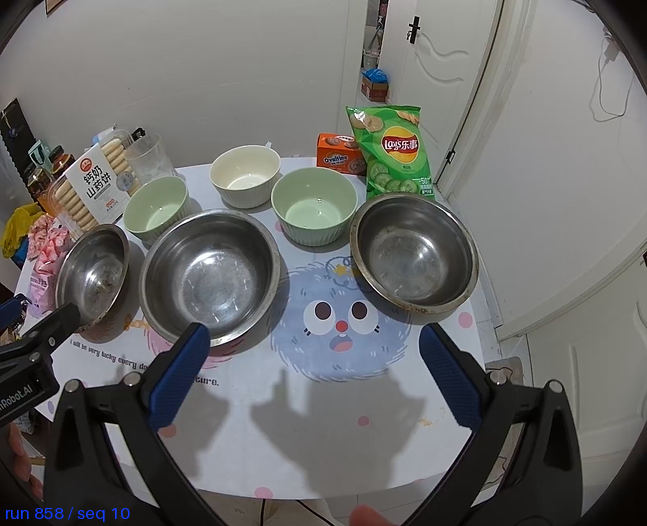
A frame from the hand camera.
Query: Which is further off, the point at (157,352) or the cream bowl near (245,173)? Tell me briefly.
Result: The cream bowl near (245,173) is the farther one.
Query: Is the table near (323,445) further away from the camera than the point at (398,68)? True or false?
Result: False.
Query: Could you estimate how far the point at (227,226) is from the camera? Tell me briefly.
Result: Somewhere near 31.6 cm.
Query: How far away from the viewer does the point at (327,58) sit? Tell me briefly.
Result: 68.3 cm, roughly.
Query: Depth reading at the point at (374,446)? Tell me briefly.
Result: About 21.0 cm from the camera.
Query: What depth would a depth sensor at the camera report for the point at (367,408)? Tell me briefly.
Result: Maybe 23.5 cm.
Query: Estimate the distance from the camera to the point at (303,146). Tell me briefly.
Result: It's 103.1 cm away.
